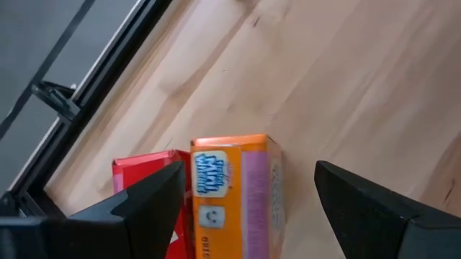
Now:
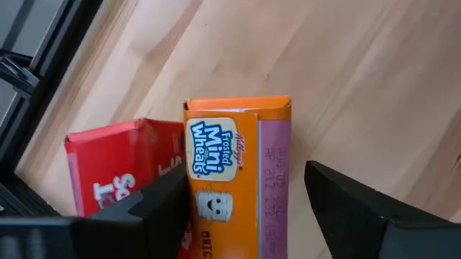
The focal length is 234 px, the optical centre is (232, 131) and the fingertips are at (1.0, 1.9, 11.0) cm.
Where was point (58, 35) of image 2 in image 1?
[102, 72]
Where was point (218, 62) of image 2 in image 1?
[233, 101]
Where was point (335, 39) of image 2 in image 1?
[335, 86]
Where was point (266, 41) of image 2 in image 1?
[275, 85]
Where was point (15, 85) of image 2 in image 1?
[59, 113]
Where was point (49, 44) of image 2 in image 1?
[93, 80]
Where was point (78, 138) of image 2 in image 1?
[123, 162]
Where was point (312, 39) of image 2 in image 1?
[316, 85]
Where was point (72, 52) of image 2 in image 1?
[109, 87]
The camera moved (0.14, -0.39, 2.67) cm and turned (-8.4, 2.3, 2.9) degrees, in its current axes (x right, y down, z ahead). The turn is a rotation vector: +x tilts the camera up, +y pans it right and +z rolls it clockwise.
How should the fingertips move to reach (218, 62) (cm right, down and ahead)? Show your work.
Match in image 1: (233, 101)
Lens distortion: small
With the camera's turn undone = (233, 101) rotated by (8.4, -2.3, -2.9) degrees = (221, 65)
Shift in x = 221 - 218 = 3 px, too small to triangulate
Depth ≈ 20.6 cm
Right of the camera = (x - centre x) × depth / focal length = (218 - 232) × 20.6 / 234 = -1.2 cm
Down from the camera = (y - centre y) × depth / focal length = (62 - 131) × 20.6 / 234 = -6.1 cm
Offset = (right, down, depth) - fingertips = (-1.2, -6.1, 20.6) - (1.0, 1.9, 11.0) = (-2.2, -8.0, 9.6) cm
Would closing now pinch that exact spot? no
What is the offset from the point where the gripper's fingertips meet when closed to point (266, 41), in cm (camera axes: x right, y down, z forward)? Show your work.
Match in image 1: (275, 85)
Lens distortion: small
With the camera's turn undone = (275, 85) rotated by (8.4, -2.3, -2.9) degrees = (264, 46)
Shift in y = 46 - 41 = 5 px, too small to triangulate
Depth ≈ 19.7 cm
Right of the camera = (x - centre x) × depth / focal length = (266 - 232) × 19.7 / 234 = 2.9 cm
Down from the camera = (y - centre y) × depth / focal length = (41 - 131) × 19.7 / 234 = -7.6 cm
Offset = (right, down, depth) - fingertips = (2.9, -7.6, 19.7) - (1.0, 1.9, 11.0) = (1.9, -9.5, 8.7) cm
Would closing now pinch that exact spot? no
